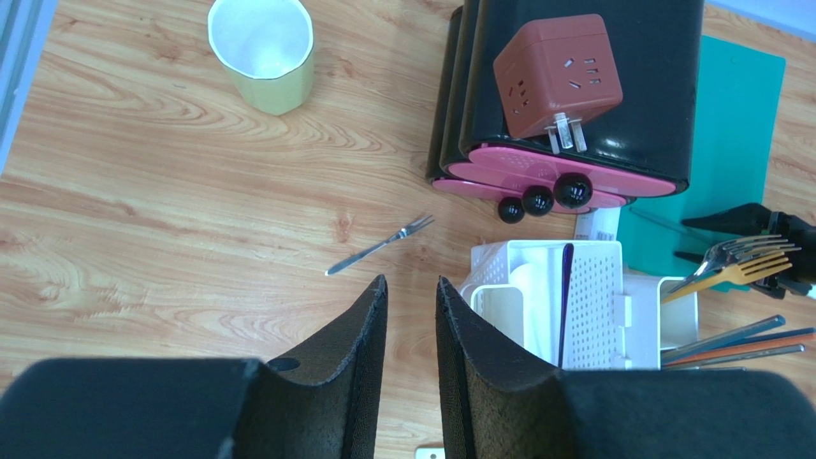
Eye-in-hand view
**Question:** Distance the end effector must still advance to draw level with the silver fork at [423, 222]? A rough figure will do.
**Answer:** About 23 centimetres

**Question:** State the lateral offset of the thin utensil at [772, 322] with respect to the gripper tips. A rough figure will do.
**Answer:** 27 centimetres to the right

**Question:** How far laterally do the gripper fingers have to travel to be aligned with the silver fork at [423, 222]? A rough figure will do.
**Answer:** 1 centimetre to the right

**Question:** How far in front of the end effector tip, along its axis, is the thin utensil at [772, 322]? A rough figure will do.
**Answer:** About 7 centimetres

